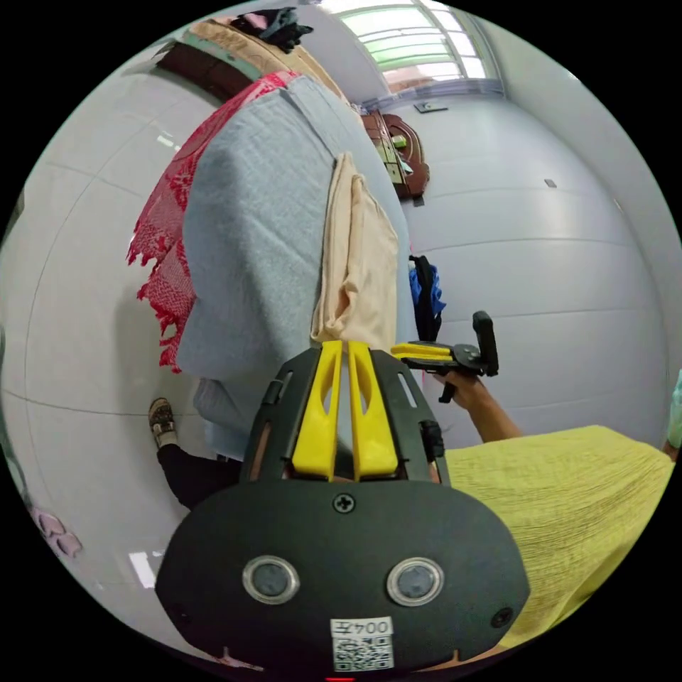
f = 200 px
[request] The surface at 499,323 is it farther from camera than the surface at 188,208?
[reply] yes
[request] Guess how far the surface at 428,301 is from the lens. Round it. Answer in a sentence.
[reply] The camera depth at the surface at 428,301 is 1.2 metres.
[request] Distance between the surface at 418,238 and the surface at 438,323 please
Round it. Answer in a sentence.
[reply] The actual distance between the surface at 418,238 and the surface at 438,323 is close to 1.2 metres.
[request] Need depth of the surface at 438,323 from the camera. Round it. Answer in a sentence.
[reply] In this image, the depth of the surface at 438,323 is roughly 1.4 metres.
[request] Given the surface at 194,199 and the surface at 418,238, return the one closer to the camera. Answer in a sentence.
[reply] Between the surface at 194,199 and the surface at 418,238, the one closer to the camera is the surface at 194,199.
